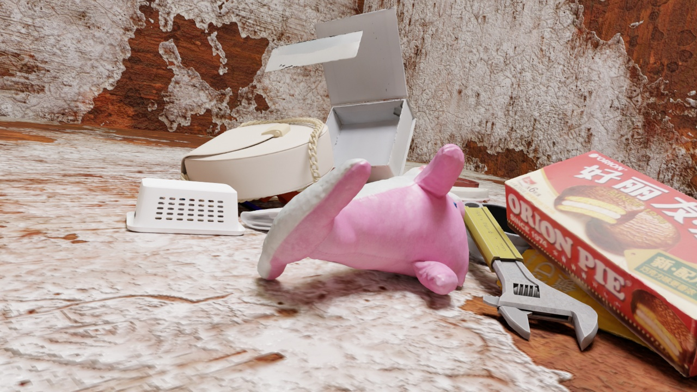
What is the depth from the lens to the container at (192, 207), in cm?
58.8
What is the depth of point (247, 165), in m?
0.716
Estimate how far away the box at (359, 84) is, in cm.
92.8
